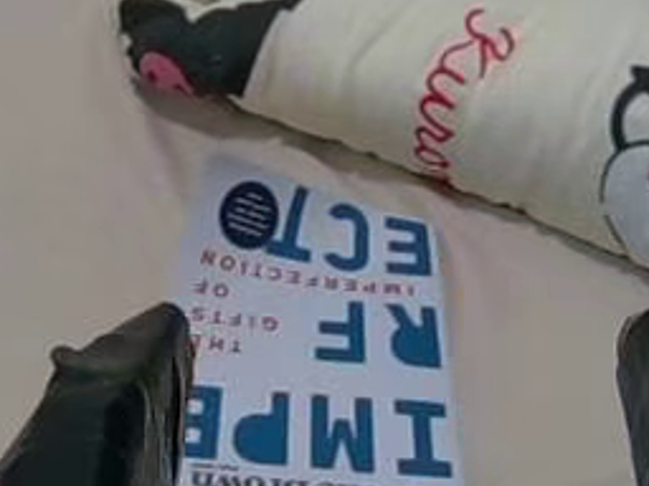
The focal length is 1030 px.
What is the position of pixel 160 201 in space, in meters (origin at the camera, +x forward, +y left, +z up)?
(0.627, 0.100, 0.026)

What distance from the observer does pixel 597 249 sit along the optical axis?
559 mm

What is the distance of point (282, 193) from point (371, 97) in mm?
78

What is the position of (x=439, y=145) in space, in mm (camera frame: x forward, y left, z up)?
(566, -63, 54)

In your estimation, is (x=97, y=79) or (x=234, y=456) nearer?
(x=234, y=456)

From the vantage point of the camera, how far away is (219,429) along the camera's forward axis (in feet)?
1.536

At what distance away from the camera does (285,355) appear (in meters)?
0.503

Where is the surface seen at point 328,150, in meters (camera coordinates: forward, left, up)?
(0.638, -0.002, 0.057)

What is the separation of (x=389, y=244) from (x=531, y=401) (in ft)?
0.389

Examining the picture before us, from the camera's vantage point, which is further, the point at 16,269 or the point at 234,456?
the point at 16,269

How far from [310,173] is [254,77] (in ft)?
0.221

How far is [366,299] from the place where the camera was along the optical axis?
0.535 metres

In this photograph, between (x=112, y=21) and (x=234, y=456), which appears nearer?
(x=234, y=456)

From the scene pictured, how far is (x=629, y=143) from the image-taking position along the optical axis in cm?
50.3

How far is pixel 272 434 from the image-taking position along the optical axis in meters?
0.471

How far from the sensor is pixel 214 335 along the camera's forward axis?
1.657 ft

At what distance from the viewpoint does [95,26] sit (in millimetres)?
763

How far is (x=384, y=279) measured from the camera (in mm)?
547

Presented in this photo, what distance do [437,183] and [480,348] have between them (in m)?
0.121

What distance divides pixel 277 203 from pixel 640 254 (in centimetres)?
18.8

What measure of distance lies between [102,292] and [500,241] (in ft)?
0.739
